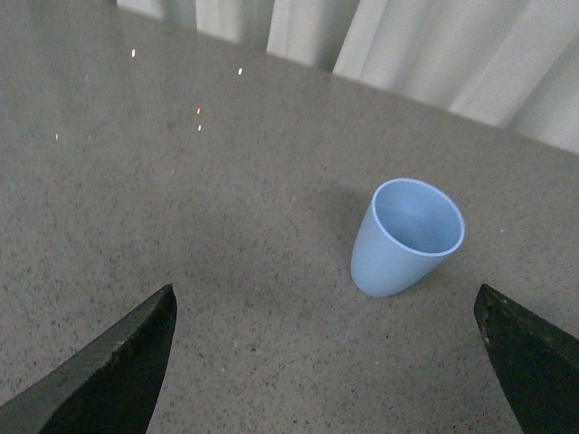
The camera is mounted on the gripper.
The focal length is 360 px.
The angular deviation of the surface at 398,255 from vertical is 8 degrees.
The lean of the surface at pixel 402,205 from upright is 11 degrees.
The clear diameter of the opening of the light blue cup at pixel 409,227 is 7.4 centimetres.
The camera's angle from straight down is 40 degrees.
